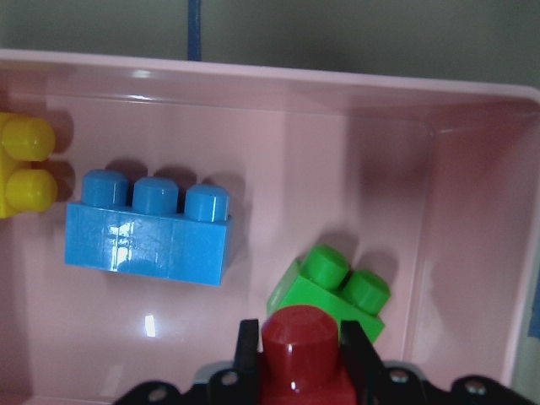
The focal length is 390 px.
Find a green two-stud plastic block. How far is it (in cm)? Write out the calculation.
Position in the image: (321, 282)
Edges: (284, 276), (386, 302)
Size in pixels = sqrt((386 - 284)^2 + (302 - 276)^2) = 105 px
True size: about 6.5 cm
Depth = focal length * true size / size in pixels = 390 * 6.5 / 105 = 24.1 cm
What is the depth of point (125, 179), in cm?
23.6
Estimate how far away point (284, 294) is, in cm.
23.9
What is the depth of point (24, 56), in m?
0.144
